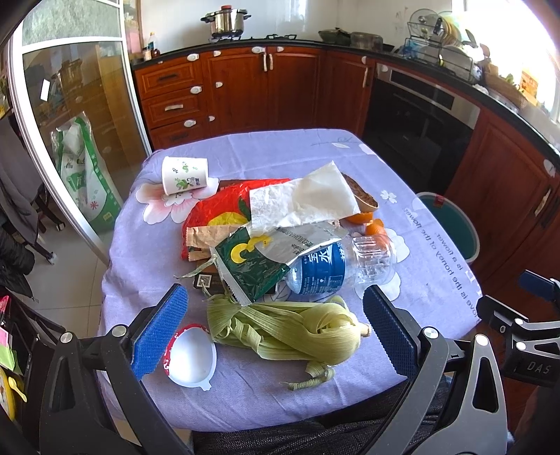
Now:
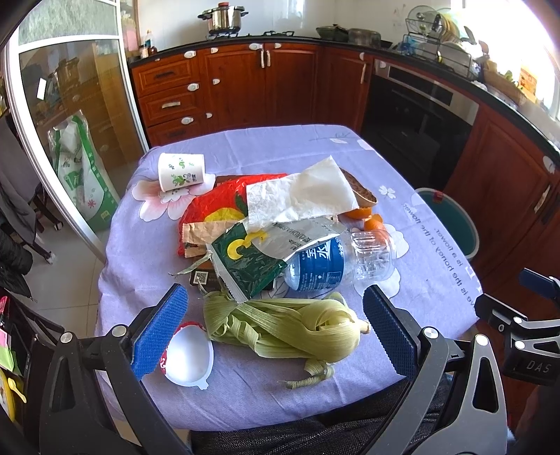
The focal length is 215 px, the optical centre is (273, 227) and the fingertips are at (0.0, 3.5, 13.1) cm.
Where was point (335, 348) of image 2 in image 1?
[336, 350]
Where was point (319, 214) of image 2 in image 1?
[321, 218]
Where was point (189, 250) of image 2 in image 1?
[193, 254]
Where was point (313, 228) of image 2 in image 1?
[316, 232]
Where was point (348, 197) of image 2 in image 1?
[349, 202]
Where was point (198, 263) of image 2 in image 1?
[203, 266]
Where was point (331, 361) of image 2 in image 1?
[332, 363]
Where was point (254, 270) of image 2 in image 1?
[257, 274]
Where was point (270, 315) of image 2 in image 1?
[272, 318]
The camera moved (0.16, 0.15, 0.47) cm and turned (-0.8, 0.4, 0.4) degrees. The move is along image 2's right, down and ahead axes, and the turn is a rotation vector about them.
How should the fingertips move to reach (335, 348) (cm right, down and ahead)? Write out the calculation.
Match in image 1: (336, 350)
Lens distortion: too large to triangulate
Estimated depth: about 16.4 cm
Right of the camera: about 5.5 cm
Down from the camera: about 10.7 cm
Offset = (right, down, depth) - fingertips = (5.5, 10.7, 16.4) - (0.0, 3.5, 13.1) = (5.5, 7.2, 3.3) cm
Would closing now pinch that exact spot? no
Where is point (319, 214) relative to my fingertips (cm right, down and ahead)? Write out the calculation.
Match in image 1: (321, 218)
Lens distortion: small
With the camera's turn undone = (321, 218) rotated by (0.8, -0.4, -0.4) degrees = (319, 215)
Parallax in y = 215 - 214 = 1 px, too small to triangulate
Estimated depth: about 23.2 cm
Right of the camera = (x - centre x) * depth / focal length = (319 - 273) * 23.2 / 215 = 5.0 cm
Down from the camera = (y - centre y) * depth / focal length = (214 - 227) * 23.2 / 215 = -1.4 cm
Offset = (right, down, depth) - fingertips = (5.0, -1.4, 23.2) - (0.0, 3.5, 13.1) = (5.0, -4.9, 10.1) cm
Would closing now pinch that exact spot? no
